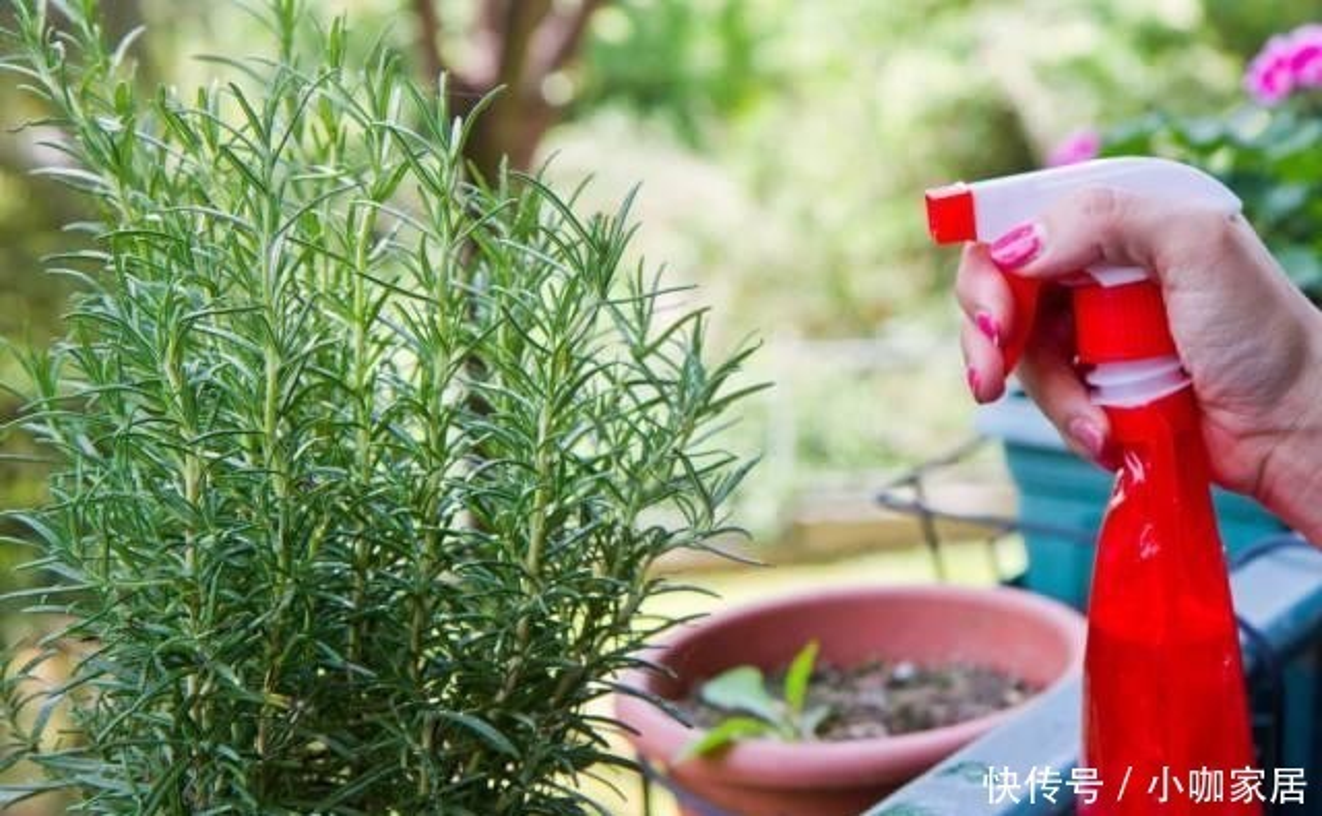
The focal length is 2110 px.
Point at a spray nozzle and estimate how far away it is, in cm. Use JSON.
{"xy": [1114, 290], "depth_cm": 66.4}
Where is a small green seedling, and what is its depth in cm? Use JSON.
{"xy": [759, 707], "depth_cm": 86.8}
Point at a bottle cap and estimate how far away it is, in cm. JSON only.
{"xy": [1120, 323], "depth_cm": 66.5}
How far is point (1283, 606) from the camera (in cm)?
87.4
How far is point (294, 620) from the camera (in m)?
0.571
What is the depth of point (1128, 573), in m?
0.658
